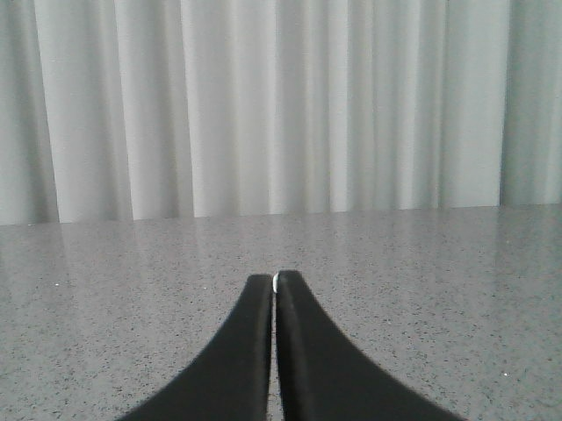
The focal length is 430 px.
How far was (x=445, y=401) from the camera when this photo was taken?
302mm

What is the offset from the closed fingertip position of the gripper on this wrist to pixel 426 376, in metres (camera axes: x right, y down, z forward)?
(0.116, 0.108, 0.208)

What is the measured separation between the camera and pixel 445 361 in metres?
0.345

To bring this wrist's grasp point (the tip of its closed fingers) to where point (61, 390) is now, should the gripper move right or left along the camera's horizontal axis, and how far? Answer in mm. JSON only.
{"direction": "left", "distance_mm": 157}

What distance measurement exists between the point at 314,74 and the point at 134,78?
0.320 meters

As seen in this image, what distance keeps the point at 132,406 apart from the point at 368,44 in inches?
26.71

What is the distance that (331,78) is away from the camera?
777 millimetres

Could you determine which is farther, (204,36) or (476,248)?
(204,36)

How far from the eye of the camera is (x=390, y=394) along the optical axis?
0.213 ft

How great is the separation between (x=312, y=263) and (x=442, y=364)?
0.236m

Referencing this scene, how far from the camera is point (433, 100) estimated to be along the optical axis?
2.605 feet

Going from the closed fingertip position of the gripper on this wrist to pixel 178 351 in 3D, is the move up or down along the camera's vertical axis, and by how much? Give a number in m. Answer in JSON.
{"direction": "down", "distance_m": 0.107}

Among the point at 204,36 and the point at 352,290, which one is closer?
the point at 352,290

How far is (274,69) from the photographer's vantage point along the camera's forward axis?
29.64 inches

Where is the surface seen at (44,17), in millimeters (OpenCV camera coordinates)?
(-385, -295, 744)

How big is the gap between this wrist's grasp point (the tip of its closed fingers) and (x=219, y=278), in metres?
0.417

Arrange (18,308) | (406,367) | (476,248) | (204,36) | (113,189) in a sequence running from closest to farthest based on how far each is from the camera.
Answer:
(406,367) < (18,308) < (476,248) < (204,36) < (113,189)

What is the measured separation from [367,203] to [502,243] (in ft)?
0.902

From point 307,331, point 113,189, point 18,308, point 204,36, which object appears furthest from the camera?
point 113,189

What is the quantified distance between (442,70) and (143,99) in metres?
0.538

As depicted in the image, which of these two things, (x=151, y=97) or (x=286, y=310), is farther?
(x=151, y=97)

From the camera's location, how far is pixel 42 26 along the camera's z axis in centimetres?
74.4

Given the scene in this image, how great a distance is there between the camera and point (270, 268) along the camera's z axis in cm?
54.9

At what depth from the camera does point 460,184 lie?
0.825m

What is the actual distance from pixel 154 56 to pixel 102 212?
31.2 cm

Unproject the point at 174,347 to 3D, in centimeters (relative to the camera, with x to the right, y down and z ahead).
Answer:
(-8.4, 13.6, 38.0)

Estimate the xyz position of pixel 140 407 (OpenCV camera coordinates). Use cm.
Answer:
(-1.9, 3.1, 6.2)
